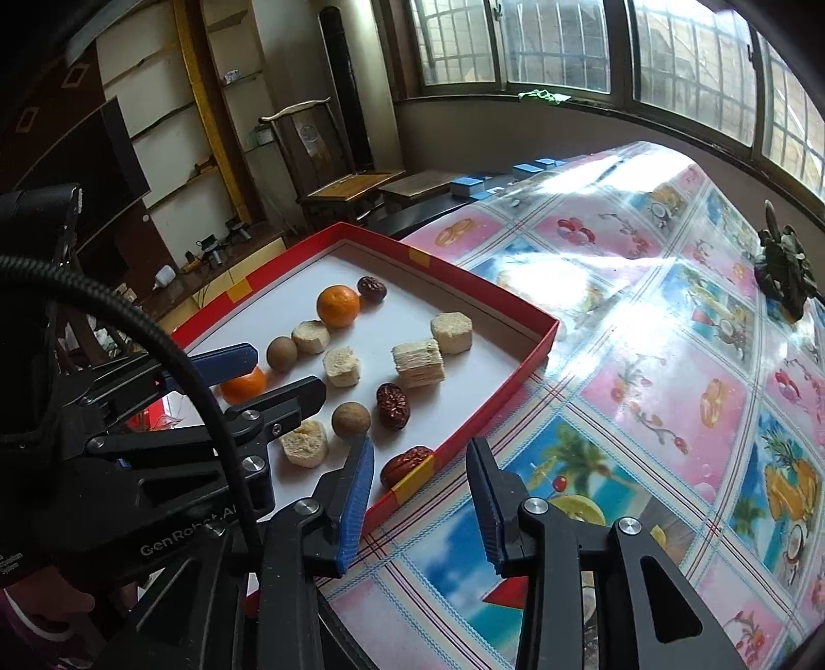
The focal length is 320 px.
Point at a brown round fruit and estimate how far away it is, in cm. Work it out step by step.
Location: (350, 417)
Opposite edges: (331, 422), (369, 415)
Size in the image = sqrt((369 - 331)^2 + (422 - 415)^2) = 39 px
Physical size: about 2.2 cm
Distance = focal length * physical size / size in the image = 320 * 2.2 / 39 = 18.1 cm
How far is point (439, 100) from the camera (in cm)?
129.4
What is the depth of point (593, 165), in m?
0.342
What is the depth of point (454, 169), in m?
1.556
